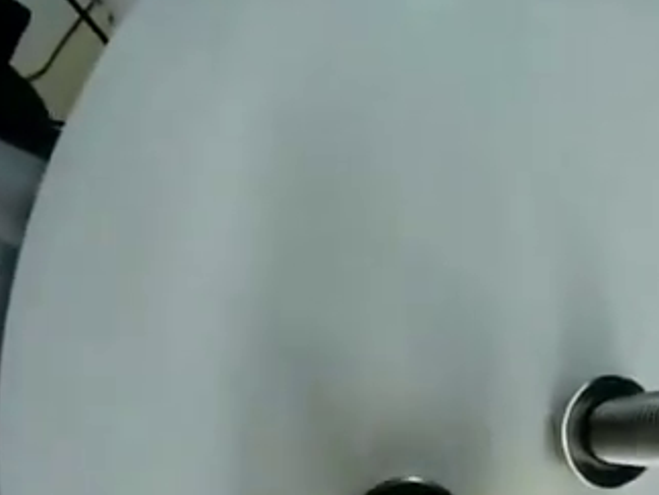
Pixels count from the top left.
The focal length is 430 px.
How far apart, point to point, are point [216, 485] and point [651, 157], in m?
0.22 meters
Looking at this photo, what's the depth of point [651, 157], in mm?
150 millimeters
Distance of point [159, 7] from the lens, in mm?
253 millimeters
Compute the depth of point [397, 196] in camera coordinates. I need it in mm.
158 millimeters
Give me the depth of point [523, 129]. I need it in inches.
6 inches
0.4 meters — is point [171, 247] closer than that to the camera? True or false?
True
